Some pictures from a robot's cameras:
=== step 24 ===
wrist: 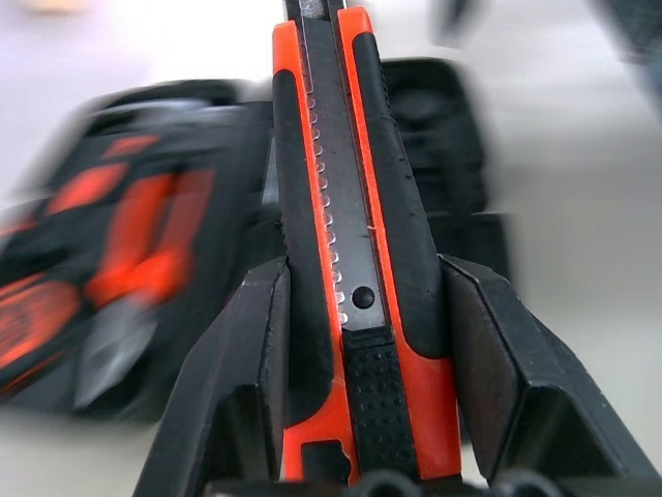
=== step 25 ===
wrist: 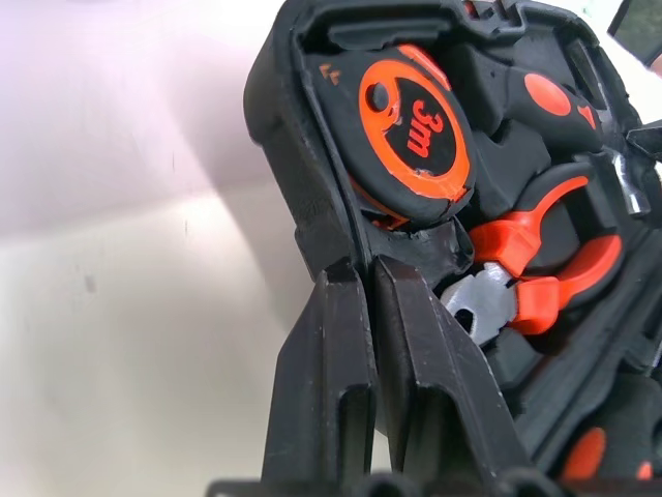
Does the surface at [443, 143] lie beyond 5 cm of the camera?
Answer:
Yes
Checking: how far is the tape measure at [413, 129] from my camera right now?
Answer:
11.4 cm
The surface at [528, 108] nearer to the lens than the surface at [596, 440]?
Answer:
No
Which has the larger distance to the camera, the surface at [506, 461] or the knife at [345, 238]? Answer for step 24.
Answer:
The knife at [345, 238]
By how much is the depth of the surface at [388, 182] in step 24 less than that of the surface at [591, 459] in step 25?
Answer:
2.7 cm
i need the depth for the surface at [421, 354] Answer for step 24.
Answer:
8.1 cm
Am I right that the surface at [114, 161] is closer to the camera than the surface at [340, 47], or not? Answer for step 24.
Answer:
No
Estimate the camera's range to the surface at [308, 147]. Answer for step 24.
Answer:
10.1 cm
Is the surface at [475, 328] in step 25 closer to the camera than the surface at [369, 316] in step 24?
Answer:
No
